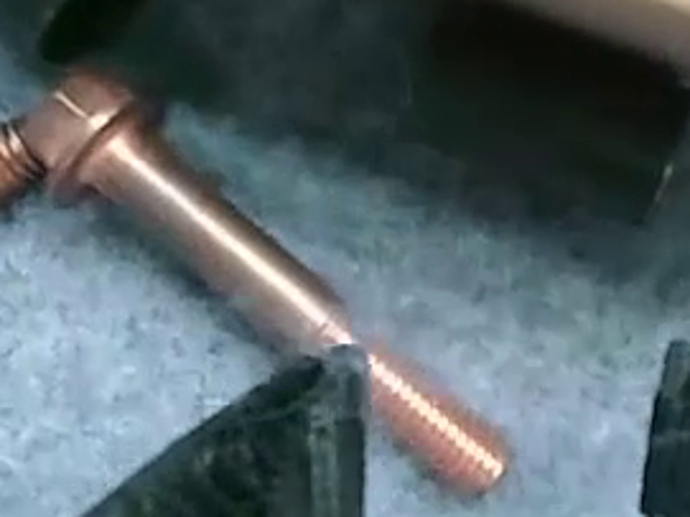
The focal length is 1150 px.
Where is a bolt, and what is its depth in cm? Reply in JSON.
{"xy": [90, 133], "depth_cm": 14.4}
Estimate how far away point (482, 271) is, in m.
0.153
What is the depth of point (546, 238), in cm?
15.2
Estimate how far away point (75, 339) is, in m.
0.159
